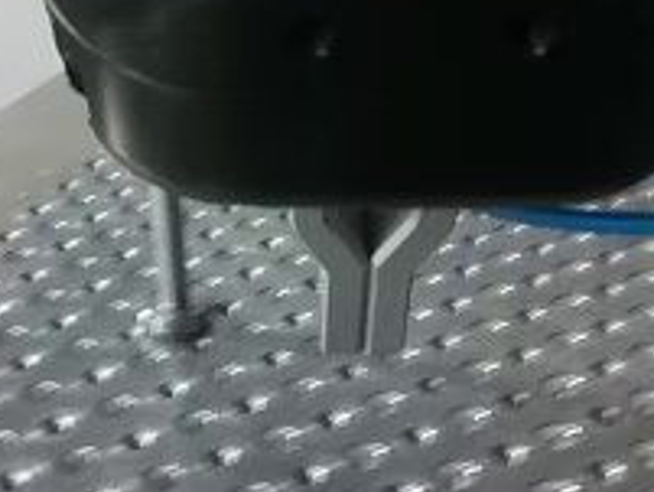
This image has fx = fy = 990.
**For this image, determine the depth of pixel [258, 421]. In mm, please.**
226 millimetres.

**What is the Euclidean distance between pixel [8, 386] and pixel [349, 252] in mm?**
123 millimetres.

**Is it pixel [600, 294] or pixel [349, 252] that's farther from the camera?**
Pixel [600, 294].

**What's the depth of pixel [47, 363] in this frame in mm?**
245 millimetres.

